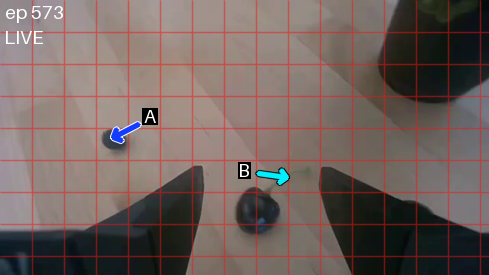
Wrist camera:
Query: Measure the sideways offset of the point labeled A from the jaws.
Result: Left 4.4 inches
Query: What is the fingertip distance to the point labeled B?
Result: 2.6 inches
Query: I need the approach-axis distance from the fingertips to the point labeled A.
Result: 3.3 inches
